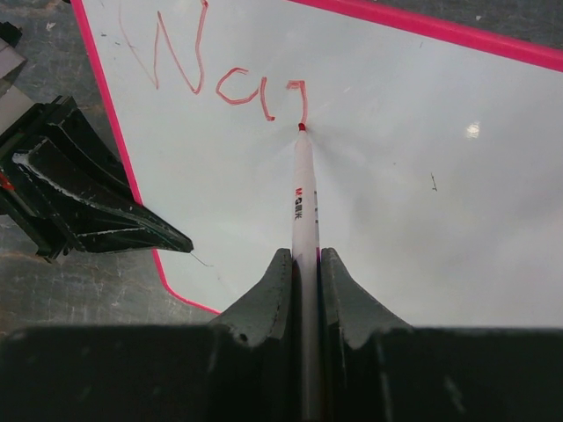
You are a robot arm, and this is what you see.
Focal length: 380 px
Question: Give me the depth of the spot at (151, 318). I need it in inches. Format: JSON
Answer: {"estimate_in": 15.8}

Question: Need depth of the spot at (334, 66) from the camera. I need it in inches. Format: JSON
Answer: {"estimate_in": 6.2}

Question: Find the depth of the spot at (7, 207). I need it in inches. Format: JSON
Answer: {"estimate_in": 9.9}

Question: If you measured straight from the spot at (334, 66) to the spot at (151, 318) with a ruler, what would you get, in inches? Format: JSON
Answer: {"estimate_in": 13.2}

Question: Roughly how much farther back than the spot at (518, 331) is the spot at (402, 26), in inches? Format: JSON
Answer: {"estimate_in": 4.2}

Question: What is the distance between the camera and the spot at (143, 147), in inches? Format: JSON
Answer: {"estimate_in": 9.3}

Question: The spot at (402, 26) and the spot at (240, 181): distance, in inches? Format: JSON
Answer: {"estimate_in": 4.9}

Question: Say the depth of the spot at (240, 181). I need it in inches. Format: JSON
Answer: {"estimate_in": 9.0}

